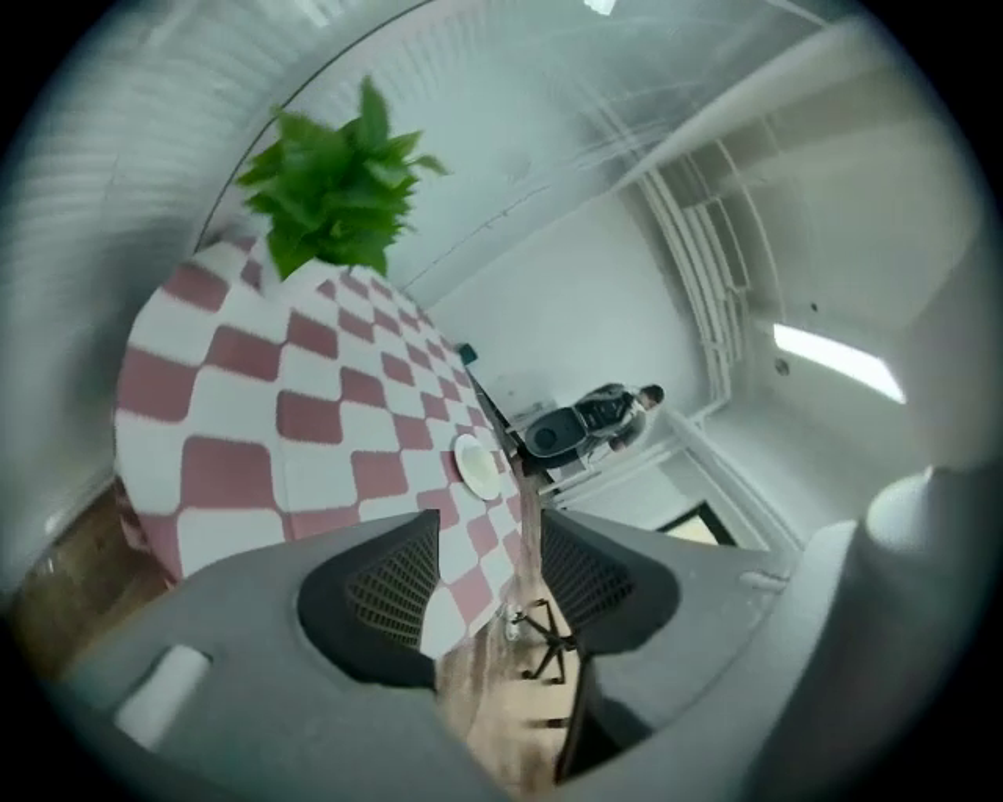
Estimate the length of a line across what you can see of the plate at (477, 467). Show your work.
Real size ≈ 15.4 cm
Edges: (465, 436), (489, 500)
Size in the image = √((489 − 465)² + (500 − 436)²) = 68 px
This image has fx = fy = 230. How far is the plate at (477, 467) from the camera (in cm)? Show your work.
Depth = focal length × real size / size in the image = 230 × 15.4 / 68 = 52.1 cm
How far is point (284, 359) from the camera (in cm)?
24.1
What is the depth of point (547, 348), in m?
2.74
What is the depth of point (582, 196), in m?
1.56
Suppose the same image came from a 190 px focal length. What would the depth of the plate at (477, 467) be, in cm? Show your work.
Depth = focal length × real size / size in the image = 190 × 15.4 / 68 = 43.0 cm
